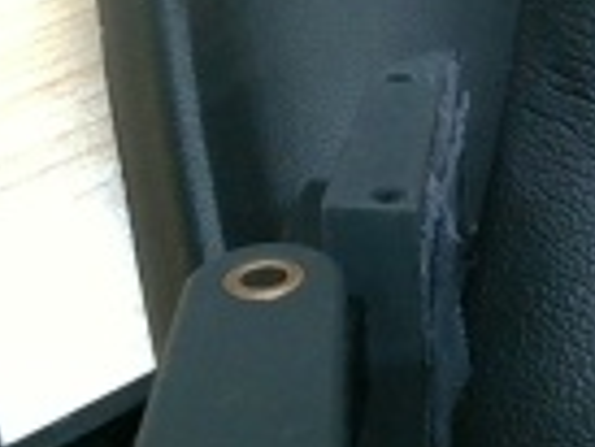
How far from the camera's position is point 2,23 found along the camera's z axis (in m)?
0.138

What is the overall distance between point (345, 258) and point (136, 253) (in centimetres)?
5.0

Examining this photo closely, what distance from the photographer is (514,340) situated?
8.0cm

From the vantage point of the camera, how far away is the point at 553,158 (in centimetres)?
8.1

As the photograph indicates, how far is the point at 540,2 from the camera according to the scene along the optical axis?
0.272 ft

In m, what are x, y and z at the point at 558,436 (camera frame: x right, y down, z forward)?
(0.022, 0.018, 0.078)

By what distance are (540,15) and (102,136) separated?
70 mm

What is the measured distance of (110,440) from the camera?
77mm

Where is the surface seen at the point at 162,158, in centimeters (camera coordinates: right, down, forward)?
(-1.4, -0.7, 10.6)

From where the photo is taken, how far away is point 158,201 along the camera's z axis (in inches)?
4.23

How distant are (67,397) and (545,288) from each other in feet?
0.220

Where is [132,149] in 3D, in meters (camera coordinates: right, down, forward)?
(-0.018, -0.009, 0.112)

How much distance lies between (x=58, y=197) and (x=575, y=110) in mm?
75

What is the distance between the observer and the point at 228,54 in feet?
0.381

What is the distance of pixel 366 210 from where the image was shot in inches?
2.91

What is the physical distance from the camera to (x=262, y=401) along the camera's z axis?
6.3 centimetres

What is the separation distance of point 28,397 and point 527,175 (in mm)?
71
